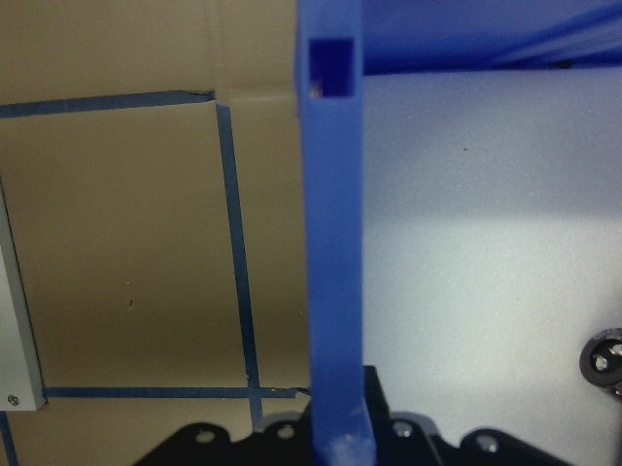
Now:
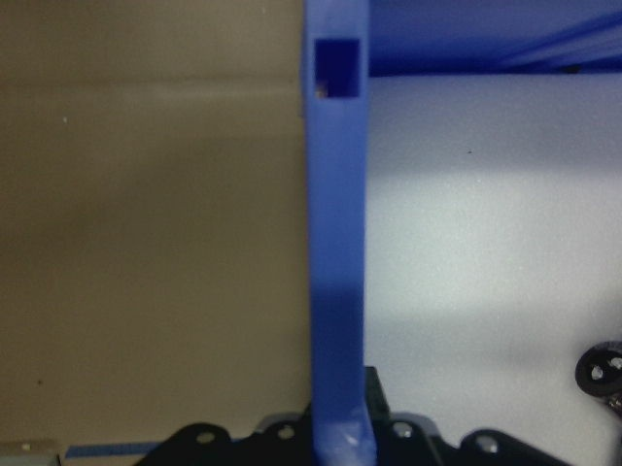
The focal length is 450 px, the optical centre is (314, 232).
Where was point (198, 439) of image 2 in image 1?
on the gripper
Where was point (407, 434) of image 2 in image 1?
on the gripper
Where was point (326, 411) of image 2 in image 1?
on the gripper
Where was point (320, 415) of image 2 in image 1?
on the gripper
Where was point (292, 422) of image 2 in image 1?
on the gripper
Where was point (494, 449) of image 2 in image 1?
on the gripper
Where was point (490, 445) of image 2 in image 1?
on the gripper
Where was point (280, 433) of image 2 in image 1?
on the gripper
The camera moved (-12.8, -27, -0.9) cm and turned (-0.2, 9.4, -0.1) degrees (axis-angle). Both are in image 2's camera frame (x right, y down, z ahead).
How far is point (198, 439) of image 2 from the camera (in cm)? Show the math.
In image 1: it moves with the camera, so can't triangulate
Depth ≈ 11.0 cm
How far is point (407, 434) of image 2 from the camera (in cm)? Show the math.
In image 1: it moves with the camera, so can't triangulate
Depth ≈ 11.2 cm
